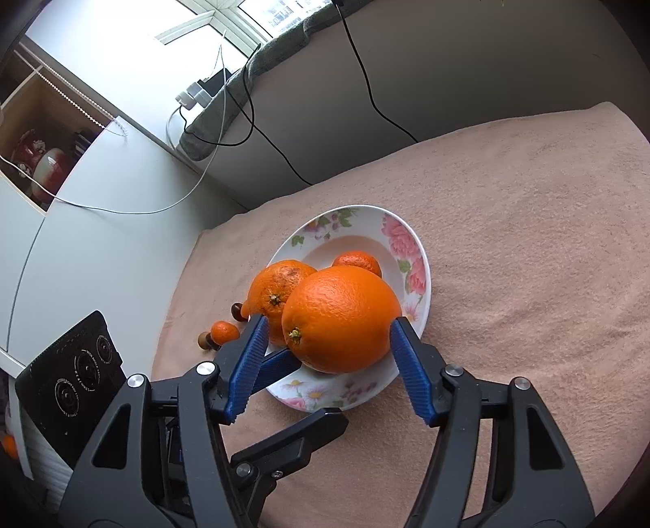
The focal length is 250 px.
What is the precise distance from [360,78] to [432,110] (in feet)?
0.400

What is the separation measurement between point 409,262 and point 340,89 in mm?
306

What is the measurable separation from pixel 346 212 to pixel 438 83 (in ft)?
0.863

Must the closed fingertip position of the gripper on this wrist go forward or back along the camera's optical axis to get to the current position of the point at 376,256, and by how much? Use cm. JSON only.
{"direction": "forward", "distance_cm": 7.4}

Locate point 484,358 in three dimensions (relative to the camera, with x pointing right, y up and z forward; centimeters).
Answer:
(9.9, -6.4, 12.5)

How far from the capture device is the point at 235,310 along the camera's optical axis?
0.958ft

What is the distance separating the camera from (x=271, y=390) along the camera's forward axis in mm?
180

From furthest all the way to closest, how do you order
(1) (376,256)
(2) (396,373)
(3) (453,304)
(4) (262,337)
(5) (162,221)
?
(5) (162,221), (1) (376,256), (3) (453,304), (2) (396,373), (4) (262,337)

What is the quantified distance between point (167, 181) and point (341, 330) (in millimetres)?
606

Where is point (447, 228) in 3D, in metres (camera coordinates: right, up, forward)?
(0.099, 0.022, 0.186)

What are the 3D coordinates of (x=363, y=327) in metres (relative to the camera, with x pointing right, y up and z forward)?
(0.018, -0.034, 0.116)

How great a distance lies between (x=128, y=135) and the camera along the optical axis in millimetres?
416

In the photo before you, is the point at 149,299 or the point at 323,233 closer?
the point at 323,233

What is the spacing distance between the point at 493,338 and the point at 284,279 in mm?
157

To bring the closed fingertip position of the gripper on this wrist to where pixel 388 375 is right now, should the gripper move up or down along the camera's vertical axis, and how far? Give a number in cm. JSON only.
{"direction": "down", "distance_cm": 3.5}

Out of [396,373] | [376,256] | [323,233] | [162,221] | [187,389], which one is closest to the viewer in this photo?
[187,389]

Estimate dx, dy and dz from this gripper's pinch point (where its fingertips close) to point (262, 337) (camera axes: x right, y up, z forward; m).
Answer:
(-0.030, 0.000, -0.023)

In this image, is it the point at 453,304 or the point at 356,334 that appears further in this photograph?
the point at 453,304

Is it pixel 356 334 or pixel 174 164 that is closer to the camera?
pixel 356 334

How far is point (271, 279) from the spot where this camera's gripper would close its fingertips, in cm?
8.2

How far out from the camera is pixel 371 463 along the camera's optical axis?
12.8 centimetres

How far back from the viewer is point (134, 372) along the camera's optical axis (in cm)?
37.8

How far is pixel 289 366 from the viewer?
0.141 m

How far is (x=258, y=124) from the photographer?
41.0 cm

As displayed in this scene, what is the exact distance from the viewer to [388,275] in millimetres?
189

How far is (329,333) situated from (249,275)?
0.248 meters

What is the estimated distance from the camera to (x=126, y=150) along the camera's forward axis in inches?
16.34
